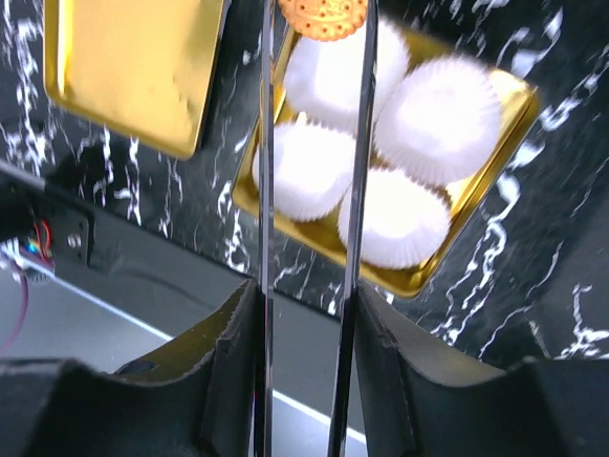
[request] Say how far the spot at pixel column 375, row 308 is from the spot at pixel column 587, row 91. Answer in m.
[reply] 0.264
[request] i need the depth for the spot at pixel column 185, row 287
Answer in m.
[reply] 0.450
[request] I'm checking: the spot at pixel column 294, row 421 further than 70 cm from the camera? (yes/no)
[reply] no
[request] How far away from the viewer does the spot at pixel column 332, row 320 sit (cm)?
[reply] 40.4
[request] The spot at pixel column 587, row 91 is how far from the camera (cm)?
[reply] 27.4
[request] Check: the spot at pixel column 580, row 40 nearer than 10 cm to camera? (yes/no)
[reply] no
